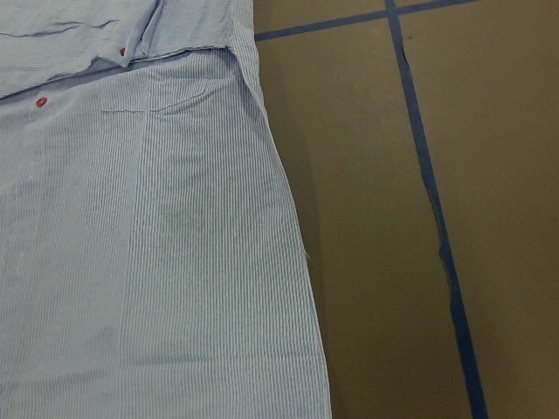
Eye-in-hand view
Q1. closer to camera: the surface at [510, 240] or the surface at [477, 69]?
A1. The surface at [510, 240].

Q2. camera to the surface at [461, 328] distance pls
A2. ~290mm.

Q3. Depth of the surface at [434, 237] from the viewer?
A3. ~318mm.

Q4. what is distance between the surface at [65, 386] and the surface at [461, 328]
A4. ~306mm.

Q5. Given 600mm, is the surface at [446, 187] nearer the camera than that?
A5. Yes.

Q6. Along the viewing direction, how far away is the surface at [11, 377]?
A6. ~327mm.

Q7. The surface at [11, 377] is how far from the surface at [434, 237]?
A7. ~359mm.

